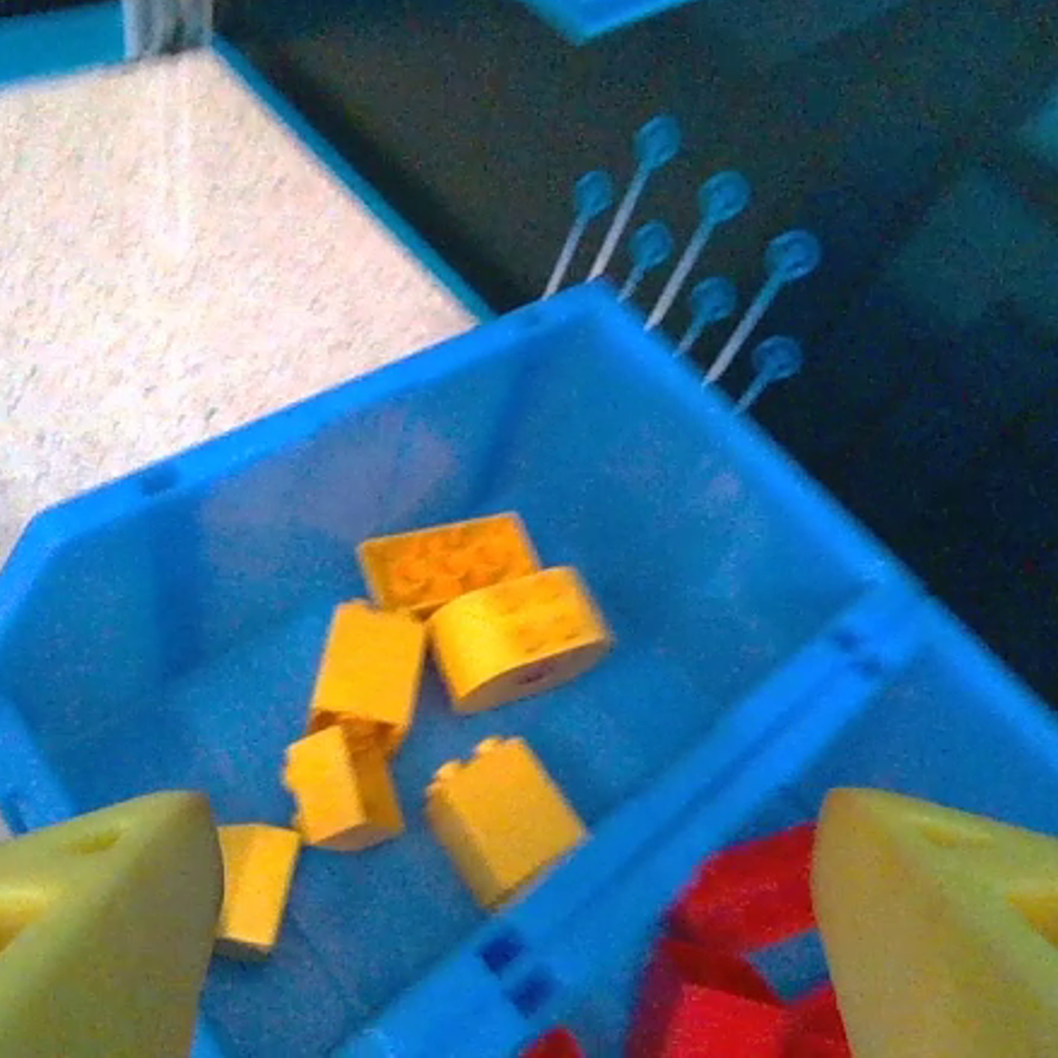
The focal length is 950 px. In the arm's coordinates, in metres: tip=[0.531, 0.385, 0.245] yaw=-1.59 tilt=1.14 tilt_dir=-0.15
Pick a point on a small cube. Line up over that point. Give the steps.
Small cube: pixel (261, 854)
Spot straight below the gripper: below the image
Offset right in the image ≈ -0.019 m
Offset up in the image ≈ 0.054 m
Image right, in the arm's axes = (cos(yaw), sin(yaw)) = (cos(-1.59), sin(-1.59)) = (-0.019, -1.000)
Image up, in the arm's axes = (-sin(yaw), cos(yaw)) = (1.000, -0.019)
Move = offset right × image right + offset up × image up = -0.019 × (-0.019, -1.000) + 0.054 × (1.000, -0.019) = (0.054, 0.018) m
Target = tip + move = (0.531, 0.385) + (0.054, 0.018) = (0.585, 0.403) m
Length of the move = √(0.054² + 0.018²) = 0.057 m
Lined up to begin with (within 0.02 m)? 0.057 ≥ 0.02, so no
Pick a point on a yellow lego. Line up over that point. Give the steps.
Yellow lego: pixel (502, 818)
Spot straight below the gripper: below the image
Offset right in the image ≈ 0.053 m
Offset up in the image ≈ 0.071 m
Image right, in the arm's axes = (cos(yaw), sin(yaw)) = (cos(-1.59), sin(-1.59)) = (-0.019, -1.000)
Image up, in the arm's axes = (-sin(yaw), cos(yaw)) = (1.000, -0.019)
Move = offset right × image right + offset up × image up = 0.053 × (-0.019, -1.000) + 0.071 × (1.000, -0.019) = (0.070, -0.054) m
Target = tip + move = (0.531, 0.385) + (0.070, -0.054) = (0.601, 0.331) m
Length of the move = √(0.070² + (-0.054)²) = 0.088 m
Lined up to begin with (within 0.02 m)? 0.088 ≥ 0.02, so no
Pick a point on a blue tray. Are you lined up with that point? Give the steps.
Blue tray: pixel (138, 654)
Spot straight below the gripper: below the image
Offset right in the image ≈ -0.064 m
Offset up in the image ≈ 0.107 m
Image right, in the arm's axes = (cos(yaw), sin(yaw)) = (cos(-1.59), sin(-1.59)) = (-0.019, -1.000)
Image up, in the arm's axes = (-sin(yaw), cos(yaw)) = (1.000, -0.019)
Move = offset right × image right + offset up × image up = -0.064 × (-0.019, -1.000) + 0.107 × (1.000, -0.019) = (0.108, 0.062) m
Target = tip + move = (0.531, 0.385) + (0.108, 0.062) = (0.639, 0.447) m
Length of the move = √(0.108² + 0.062²) = 0.125 m
Lined up (within 0.02 m)? 0.125 ≥ 0.02, so no
